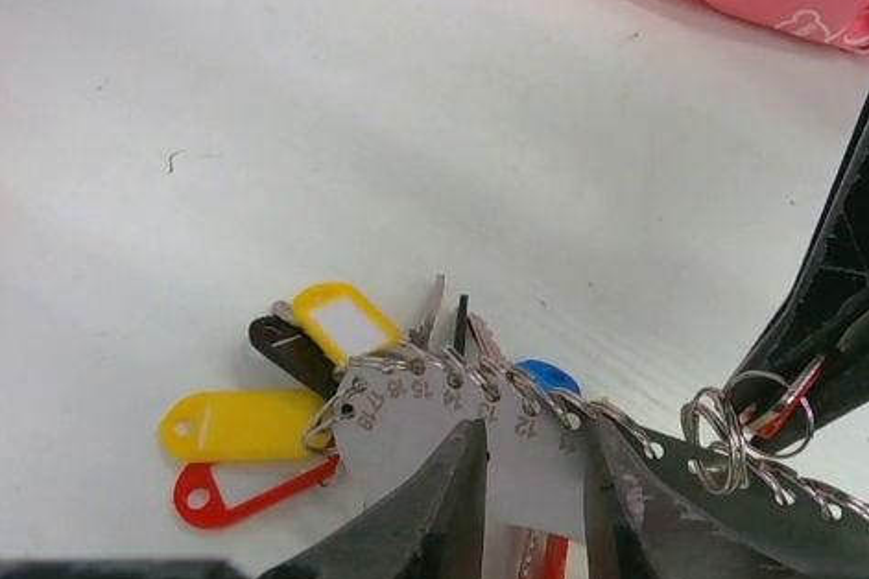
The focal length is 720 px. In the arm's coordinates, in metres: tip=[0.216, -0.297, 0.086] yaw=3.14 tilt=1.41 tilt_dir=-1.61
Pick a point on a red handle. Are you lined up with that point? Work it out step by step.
Red handle: pixel (203, 509)
Where the gripper would land if lowered straight down: (514, 459)
Gap right in the image: about -0.076 m
Gap up in the image: about -0.001 m
Image right, in the arm's axes = (cos(yaw), sin(yaw)) = (cos(3.14), sin(3.14)) = (-1.000, 0.002)
Image up, in the arm's axes = (-sin(yaw), cos(yaw)) = (-0.002, -1.000)
Move = gap right * image right + gap up * image up = -0.076 * (-1.000, 0.002) + (-0.001) * (-0.002, -1.000) = (0.076, 0.001) m
Target = tip + move = (0.216, -0.297) + (0.076, 0.001) = (0.292, -0.296) m
Length of the move = sqrt(0.076^2 + 0.001^2) = 0.076 m
Lined up (within 0.02 m)? 0.076 >= 0.02, so no
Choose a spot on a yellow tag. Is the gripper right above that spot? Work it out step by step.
Yellow tag: pixel (347, 325)
Where the gripper would land if lowered straight down: (514, 459)
Gap right in the image: about -0.044 m
Gap up in the image: about 0.053 m
Image right, in the arm's axes = (cos(yaw), sin(yaw)) = (cos(3.14), sin(3.14)) = (-1.000, 0.002)
Image up, in the arm's axes = (-sin(yaw), cos(yaw)) = (-0.002, -1.000)
Move = gap right * image right + gap up * image up = -0.044 * (-1.000, 0.002) + 0.053 * (-0.002, -1.000) = (0.044, -0.053) m
Target = tip + move = (0.216, -0.297) + (0.044, -0.053) = (0.260, -0.350) m
Length of the move = sqrt(0.044^2 + (-0.053)^2) = 0.069 m
Lined up (within 0.02 m)? 0.069 >= 0.02, so no
